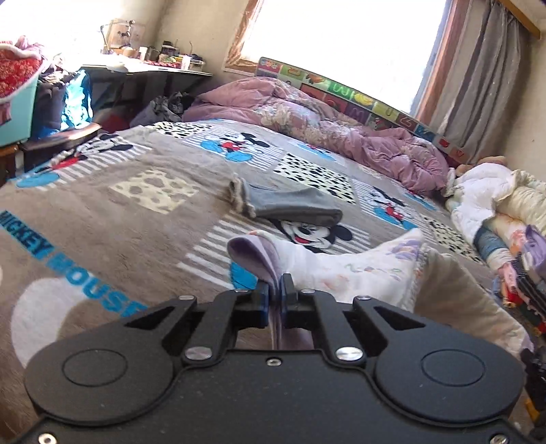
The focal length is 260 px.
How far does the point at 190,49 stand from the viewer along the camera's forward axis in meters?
1.557

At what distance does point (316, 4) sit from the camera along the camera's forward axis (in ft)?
4.287

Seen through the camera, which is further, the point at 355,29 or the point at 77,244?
the point at 355,29

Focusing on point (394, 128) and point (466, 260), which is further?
point (394, 128)

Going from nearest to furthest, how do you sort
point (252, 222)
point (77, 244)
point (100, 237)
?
point (77, 244) < point (100, 237) < point (252, 222)

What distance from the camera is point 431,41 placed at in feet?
4.270

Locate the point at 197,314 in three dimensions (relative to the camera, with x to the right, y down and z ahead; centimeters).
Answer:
(-2.9, 3.5, 8.8)

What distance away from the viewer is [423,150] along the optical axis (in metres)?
1.376

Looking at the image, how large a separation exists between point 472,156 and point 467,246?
1.136 metres

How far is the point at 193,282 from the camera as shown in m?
0.298

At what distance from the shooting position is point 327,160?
1.110 m

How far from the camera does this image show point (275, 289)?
0.130 meters

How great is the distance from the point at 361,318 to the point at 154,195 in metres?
0.441

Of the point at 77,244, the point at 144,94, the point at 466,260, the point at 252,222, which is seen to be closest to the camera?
the point at 77,244

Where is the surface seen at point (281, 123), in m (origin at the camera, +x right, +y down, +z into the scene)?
(0.039, -0.533, 1.341)

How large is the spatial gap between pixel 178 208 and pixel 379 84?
5.443ft

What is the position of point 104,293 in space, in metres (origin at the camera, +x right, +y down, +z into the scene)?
(-0.189, 0.082, 0.230)

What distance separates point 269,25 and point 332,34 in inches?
18.00

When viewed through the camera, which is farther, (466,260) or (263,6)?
(263,6)

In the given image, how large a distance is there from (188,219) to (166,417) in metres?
0.391

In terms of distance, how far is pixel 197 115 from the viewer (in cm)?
139.2

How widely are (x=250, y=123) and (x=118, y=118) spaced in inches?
44.40

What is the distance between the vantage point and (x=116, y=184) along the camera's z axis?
42.0 cm
